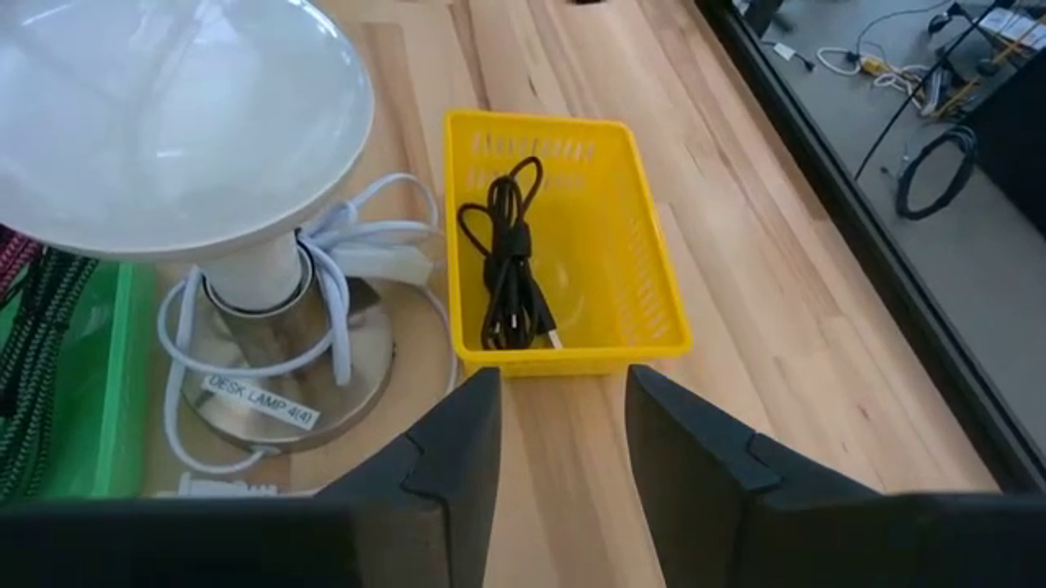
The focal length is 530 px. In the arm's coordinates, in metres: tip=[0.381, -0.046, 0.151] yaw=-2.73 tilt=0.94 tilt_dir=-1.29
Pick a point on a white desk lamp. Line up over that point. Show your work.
White desk lamp: pixel (187, 105)
Going straight down, the gripper lands at: (478, 521)
Error right in the picture ≈ -0.086 m
Error up in the picture ≈ 0.055 m
Picture right, in the arm's axes = (cos(yaw), sin(yaw)) = (cos(-2.73), sin(-2.73)) = (-0.916, -0.400)
Picture up, in the arm's axes = (-sin(yaw), cos(yaw)) = (0.400, -0.916)
Move = error right × picture right + error up × picture up = -0.086 × (-0.916, -0.400) + 0.055 × (0.400, -0.916) = (0.101, -0.016) m
Goal = tip + move = (0.381, -0.046) + (0.101, -0.016) = (0.482, -0.062) m
Distance to move = √(0.101² + (-0.016)²) = 0.102 m
Lined up already (within 0.02 m)? 0.102 ≥ 0.02, so no
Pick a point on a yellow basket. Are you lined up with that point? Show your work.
Yellow basket: pixel (600, 267)
Going straight down, the gripper lands at: (478, 521)
Error right in the picture ≈ 0.070 m
Error up in the picture ≈ 0.148 m
Picture right, in the arm's axes = (cos(yaw), sin(yaw)) = (cos(-2.73), sin(-2.73)) = (-0.916, -0.400)
Picture up, in the arm's axes = (-sin(yaw), cos(yaw)) = (0.400, -0.916)
Move = error right × picture right + error up × picture up = 0.070 × (-0.916, -0.400) + 0.148 × (0.400, -0.916) = (-0.005, -0.164) m
Goal = tip + move = (0.381, -0.046) + (-0.005, -0.164) = (0.376, -0.210) m
Distance to move = √((-0.005)² + (-0.164)²) = 0.164 m
Lined up (within 0.02 m)? 0.164 ≥ 0.02, so no
